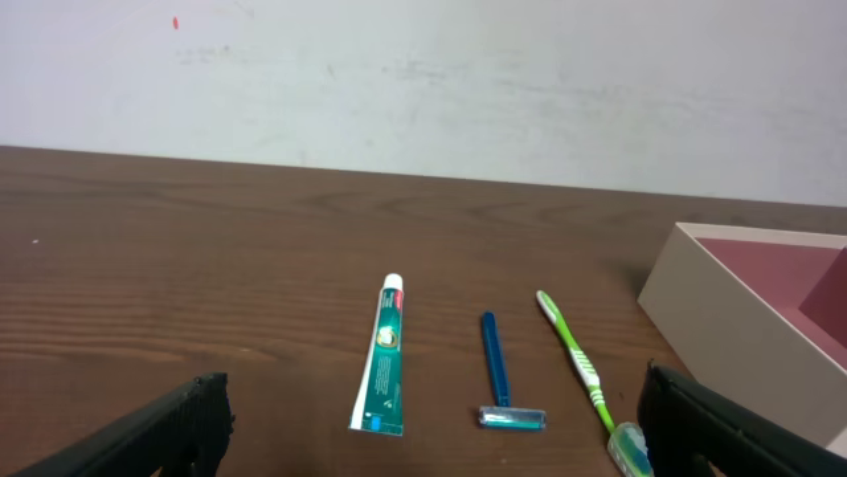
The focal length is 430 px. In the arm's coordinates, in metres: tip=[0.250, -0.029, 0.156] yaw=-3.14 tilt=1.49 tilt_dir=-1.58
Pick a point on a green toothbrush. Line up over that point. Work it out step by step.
Green toothbrush: pixel (627, 448)
Spot straight below the gripper: below the image
Error right in the image ≈ 0.149 m
Error up in the image ≈ 0.097 m
Image right, in the arm's axes = (cos(yaw), sin(yaw)) = (cos(-3.14), sin(-3.14)) = (-1.000, -0.002)
Image up, in the arm's axes = (-sin(yaw), cos(yaw)) = (0.002, -1.000)
Move = error right × image right + error up × image up = 0.149 × (-1.000, -0.002) + 0.097 × (0.002, -1.000) = (-0.149, -0.097) m
New position = tip + move = (0.250, -0.029) + (-0.149, -0.097) = (0.101, -0.126) m
Distance to move = √((-0.149)² + (-0.097)²) = 0.178 m
Lined up before moving (within 0.02 m)? 0.178 ≥ 0.02, so no
